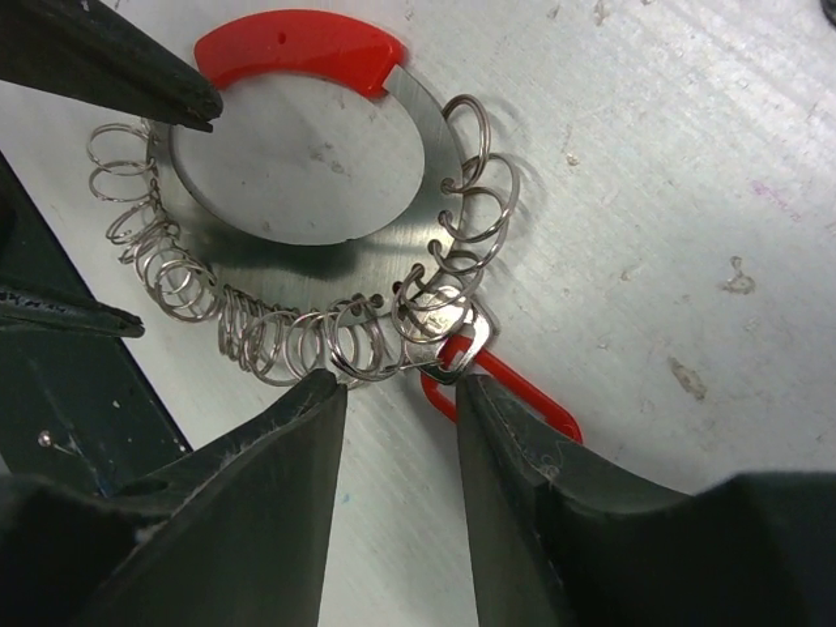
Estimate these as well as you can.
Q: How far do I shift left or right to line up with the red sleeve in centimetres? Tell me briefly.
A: Probably 3.0 cm to the left.
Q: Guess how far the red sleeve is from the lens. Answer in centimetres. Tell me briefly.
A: Around 16.8 cm.
